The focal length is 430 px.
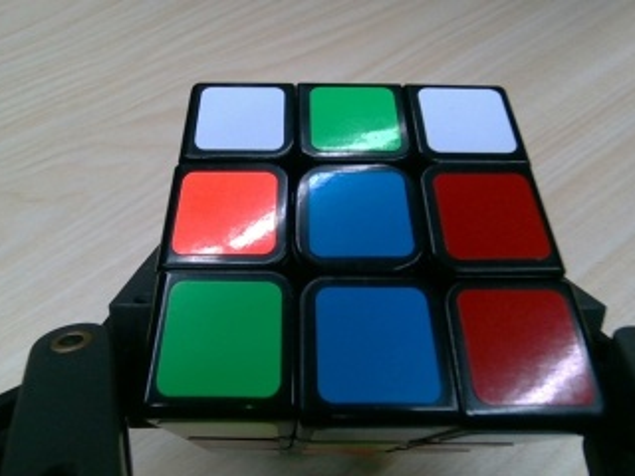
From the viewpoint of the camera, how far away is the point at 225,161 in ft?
0.25

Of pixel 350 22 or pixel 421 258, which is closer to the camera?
pixel 421 258

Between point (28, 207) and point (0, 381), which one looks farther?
point (28, 207)

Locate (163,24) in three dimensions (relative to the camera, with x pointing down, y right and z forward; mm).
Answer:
(-108, -78, 213)

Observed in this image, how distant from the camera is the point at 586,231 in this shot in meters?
0.15

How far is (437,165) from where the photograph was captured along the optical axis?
0.08 meters

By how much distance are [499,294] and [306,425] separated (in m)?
0.03

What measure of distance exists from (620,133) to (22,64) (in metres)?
0.27

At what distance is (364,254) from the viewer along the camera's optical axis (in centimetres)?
6.7

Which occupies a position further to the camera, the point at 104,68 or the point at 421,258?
the point at 104,68

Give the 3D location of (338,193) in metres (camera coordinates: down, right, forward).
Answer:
(-0.007, 0.003, 0.072)

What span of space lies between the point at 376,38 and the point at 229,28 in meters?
0.07

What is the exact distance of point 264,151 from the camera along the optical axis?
7.6cm

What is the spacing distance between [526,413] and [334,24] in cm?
20.2

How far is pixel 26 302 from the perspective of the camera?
5.40 inches

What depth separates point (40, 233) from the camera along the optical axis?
0.15m

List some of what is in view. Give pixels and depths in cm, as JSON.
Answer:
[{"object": "cube", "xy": [354, 217], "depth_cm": 7.0}]

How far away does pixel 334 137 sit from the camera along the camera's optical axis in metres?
0.08
